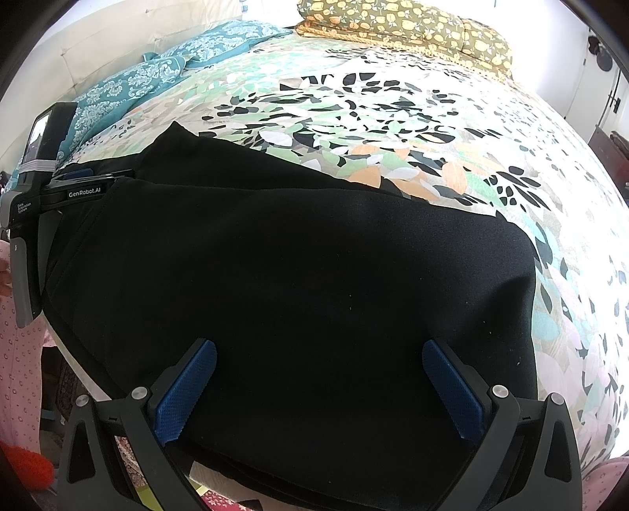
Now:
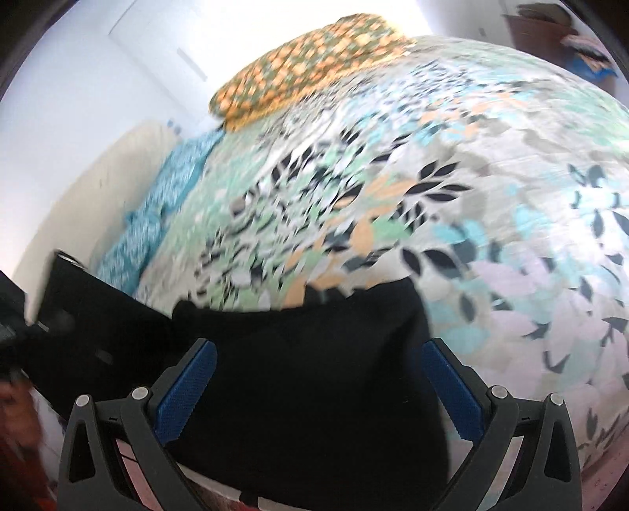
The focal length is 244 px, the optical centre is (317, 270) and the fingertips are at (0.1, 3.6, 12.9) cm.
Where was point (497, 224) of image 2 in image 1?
[567, 250]
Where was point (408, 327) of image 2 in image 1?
[522, 286]
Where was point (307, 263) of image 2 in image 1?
[385, 161]
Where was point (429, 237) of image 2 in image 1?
[520, 218]
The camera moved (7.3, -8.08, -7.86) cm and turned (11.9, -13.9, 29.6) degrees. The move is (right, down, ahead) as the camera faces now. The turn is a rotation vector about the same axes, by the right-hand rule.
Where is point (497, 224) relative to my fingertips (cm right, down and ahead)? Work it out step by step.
Same point in image 1: (567, 250)
Lens distortion: too large to triangulate
Estimated depth: about 17.5 cm
Right of the camera: about 16.5 cm
Down from the camera: about -4.2 cm
Offset = (right, down, depth) - fingertips = (16.5, -4.2, 17.5) - (0.1, 3.6, 12.9) = (16.4, -7.8, 4.6) cm
Is that point where the fingertips would close? no
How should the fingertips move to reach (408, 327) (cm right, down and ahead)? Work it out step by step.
Same point in image 1: (522, 286)
Lens distortion: too large to triangulate
Estimated depth: about 15.7 cm
Right of the camera: about 6.3 cm
Down from the camera: about 4.0 cm
Offset = (right, down, depth) - fingertips = (6.3, 4.0, 15.7) - (0.1, 3.6, 12.9) = (6.2, 0.4, 2.8) cm
Is that point where the fingertips would close? no
